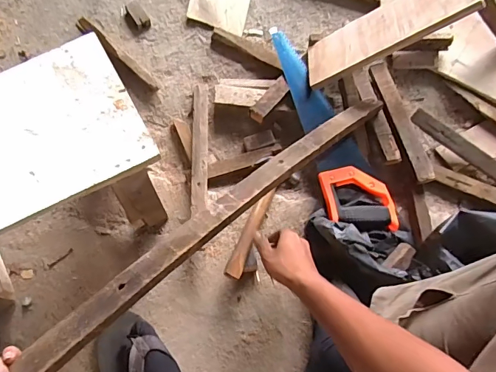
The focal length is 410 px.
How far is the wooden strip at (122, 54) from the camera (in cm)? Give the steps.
Edges: (78, 19), (159, 85)
Physical span ≈ 21.9 cm
Span in the image = sqrt((159 - 78)^2 + (85 - 19)^2) = 104 px
Distance = focal length * physical span / span in the image = 410 * 21.9 / 104 = 86.3 cm
